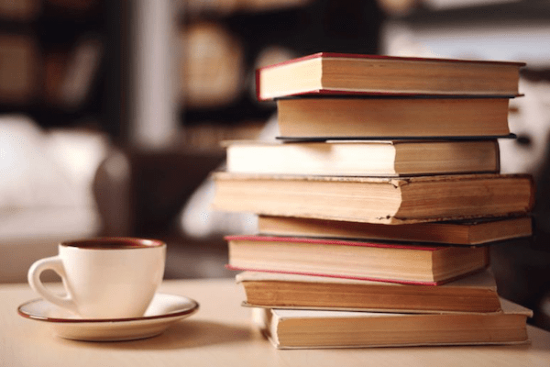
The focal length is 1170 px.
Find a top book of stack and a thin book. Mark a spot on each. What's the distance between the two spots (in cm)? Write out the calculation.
Top book of stack: pixel (386, 76), depth ≈ 88.7 cm
Thin book: pixel (362, 159), depth ≈ 88.0 cm
Offset across the image ≈ 6.5 cm
Depth offset = 88.7 - 88.0 = 0.7 cm
Total distance = √(offset across the image² + depth offset²) = √(6.5² + 0.7²) = 6.5 cm
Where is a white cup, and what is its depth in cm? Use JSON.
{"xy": [104, 276], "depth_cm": 89.7}
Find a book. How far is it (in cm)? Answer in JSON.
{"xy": [377, 196], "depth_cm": 86.6}
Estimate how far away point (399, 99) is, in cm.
91.0
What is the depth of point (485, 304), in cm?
88.7
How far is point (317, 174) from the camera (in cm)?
91.7
